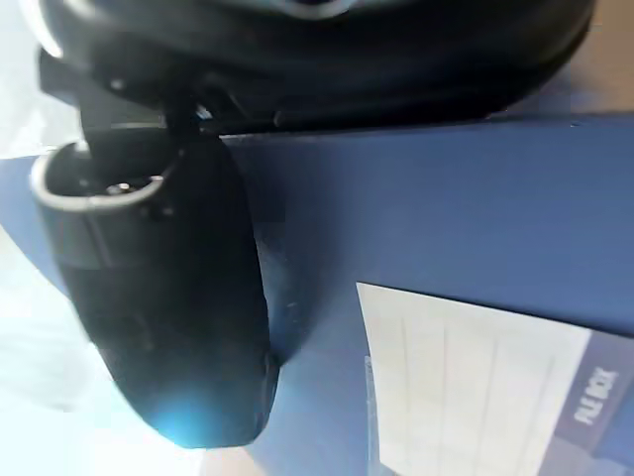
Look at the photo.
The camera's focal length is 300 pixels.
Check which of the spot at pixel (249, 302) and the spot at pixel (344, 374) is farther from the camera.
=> I think the spot at pixel (344, 374).
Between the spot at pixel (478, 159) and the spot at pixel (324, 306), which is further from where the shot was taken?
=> The spot at pixel (324, 306) is farther.
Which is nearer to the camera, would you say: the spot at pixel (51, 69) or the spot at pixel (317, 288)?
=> The spot at pixel (51, 69).
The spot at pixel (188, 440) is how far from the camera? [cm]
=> It's roughly 8.1 centimetres from the lens.
